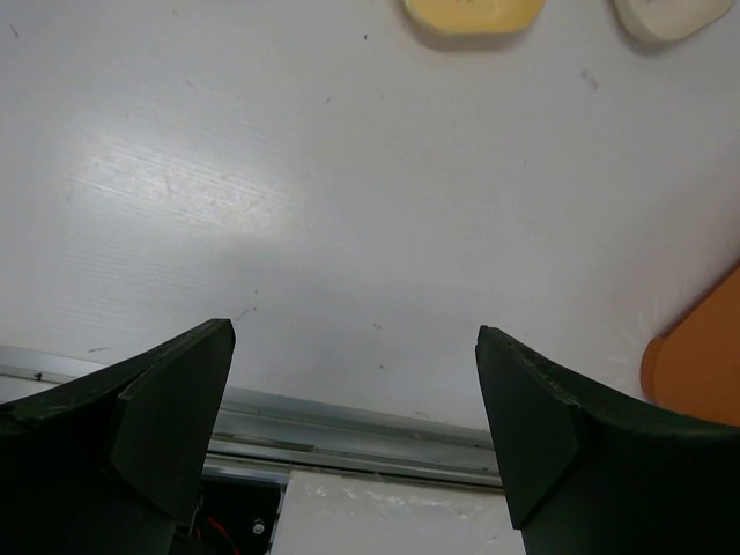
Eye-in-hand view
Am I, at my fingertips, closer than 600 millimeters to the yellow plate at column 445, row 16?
yes
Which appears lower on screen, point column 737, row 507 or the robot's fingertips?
point column 737, row 507
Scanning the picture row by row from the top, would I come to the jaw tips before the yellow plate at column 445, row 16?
no
